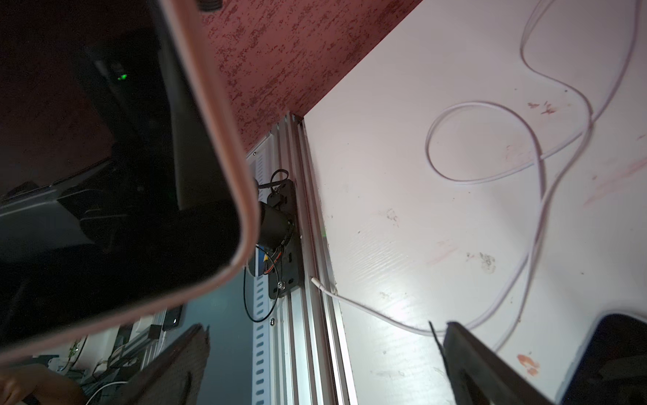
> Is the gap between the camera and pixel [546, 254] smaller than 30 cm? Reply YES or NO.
YES.
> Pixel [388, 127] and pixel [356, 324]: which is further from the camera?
pixel [388, 127]
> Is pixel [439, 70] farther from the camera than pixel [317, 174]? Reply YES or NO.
NO.
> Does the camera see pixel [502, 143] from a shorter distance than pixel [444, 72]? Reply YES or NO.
YES.
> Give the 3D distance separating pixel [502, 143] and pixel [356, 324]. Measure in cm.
23.7
